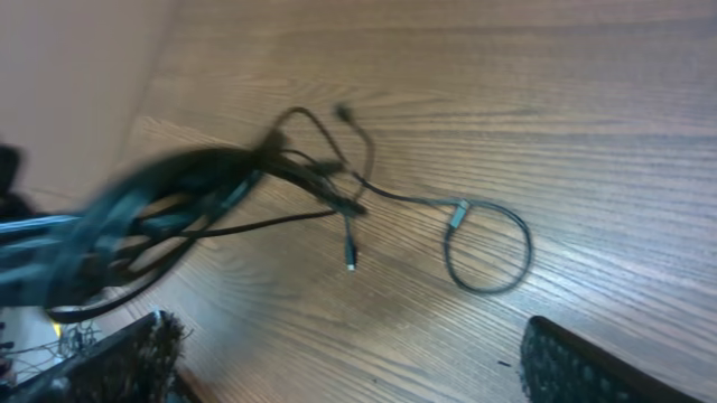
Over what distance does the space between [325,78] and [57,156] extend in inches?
24.74

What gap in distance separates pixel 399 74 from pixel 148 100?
2.141 ft

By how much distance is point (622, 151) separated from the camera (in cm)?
31.4

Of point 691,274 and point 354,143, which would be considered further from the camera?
point 354,143

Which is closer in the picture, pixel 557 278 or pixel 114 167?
pixel 557 278

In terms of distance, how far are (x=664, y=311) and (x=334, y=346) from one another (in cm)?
31.0

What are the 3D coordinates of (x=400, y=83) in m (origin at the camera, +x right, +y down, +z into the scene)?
(0.057, -0.147, 0.459)

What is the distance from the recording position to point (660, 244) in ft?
0.935

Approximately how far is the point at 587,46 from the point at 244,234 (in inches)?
19.00

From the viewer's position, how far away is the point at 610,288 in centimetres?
29.6

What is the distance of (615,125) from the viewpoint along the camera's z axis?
0.321m

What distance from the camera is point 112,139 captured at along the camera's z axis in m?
0.831

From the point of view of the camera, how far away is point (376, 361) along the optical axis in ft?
1.273

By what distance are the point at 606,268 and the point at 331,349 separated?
0.291 m

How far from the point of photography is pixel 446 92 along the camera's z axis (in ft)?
1.380

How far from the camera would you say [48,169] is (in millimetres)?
749

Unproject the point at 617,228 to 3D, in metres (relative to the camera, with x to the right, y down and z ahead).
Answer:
(0.220, 0.025, 0.302)

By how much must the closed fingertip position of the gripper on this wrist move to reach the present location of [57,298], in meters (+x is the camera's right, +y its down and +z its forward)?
(-0.108, 0.001, 0.035)

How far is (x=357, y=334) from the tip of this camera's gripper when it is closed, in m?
0.334

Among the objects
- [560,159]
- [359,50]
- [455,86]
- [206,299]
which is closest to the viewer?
[560,159]

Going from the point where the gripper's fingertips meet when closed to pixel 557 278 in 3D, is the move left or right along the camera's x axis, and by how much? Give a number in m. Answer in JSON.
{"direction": "right", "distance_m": 0.177}

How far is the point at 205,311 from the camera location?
553 millimetres

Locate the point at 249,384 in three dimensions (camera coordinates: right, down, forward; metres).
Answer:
(-0.139, 0.243, 0.474)

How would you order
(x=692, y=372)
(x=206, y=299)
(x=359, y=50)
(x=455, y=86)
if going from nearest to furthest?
(x=692, y=372) < (x=455, y=86) < (x=359, y=50) < (x=206, y=299)

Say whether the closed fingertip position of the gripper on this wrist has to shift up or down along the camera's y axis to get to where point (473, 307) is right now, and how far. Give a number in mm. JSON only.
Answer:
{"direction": "down", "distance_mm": 69}

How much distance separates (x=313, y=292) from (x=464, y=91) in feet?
0.982
